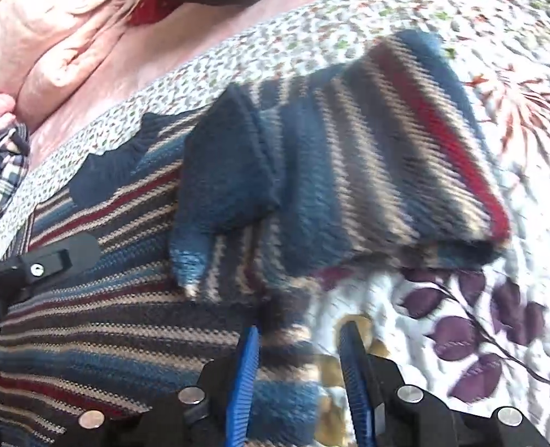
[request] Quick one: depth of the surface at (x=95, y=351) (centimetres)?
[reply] 24.2 centimetres
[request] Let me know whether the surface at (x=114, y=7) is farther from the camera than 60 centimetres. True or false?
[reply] True
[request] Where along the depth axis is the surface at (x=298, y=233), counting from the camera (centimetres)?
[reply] 15.5 centimetres
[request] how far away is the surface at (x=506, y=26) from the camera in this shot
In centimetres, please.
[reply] 19.3 centimetres
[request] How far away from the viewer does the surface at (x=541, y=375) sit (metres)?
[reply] 0.104 metres
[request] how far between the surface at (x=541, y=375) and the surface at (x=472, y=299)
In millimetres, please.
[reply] 53 millimetres
